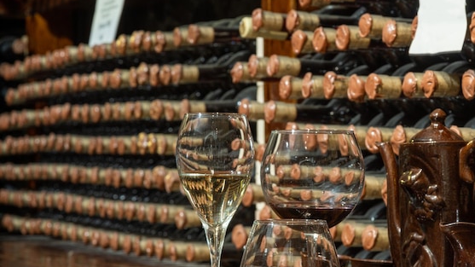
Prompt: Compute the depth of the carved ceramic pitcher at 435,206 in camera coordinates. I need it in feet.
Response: 5.5 feet.

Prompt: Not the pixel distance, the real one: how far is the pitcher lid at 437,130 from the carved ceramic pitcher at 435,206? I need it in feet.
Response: 0.3 feet.

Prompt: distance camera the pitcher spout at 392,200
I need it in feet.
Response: 5.8 feet.

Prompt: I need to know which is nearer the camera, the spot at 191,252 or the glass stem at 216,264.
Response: The glass stem at 216,264.

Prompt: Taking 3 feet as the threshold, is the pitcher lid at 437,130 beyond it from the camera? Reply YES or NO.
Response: YES.

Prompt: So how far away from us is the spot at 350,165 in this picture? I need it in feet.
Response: 5.5 feet.

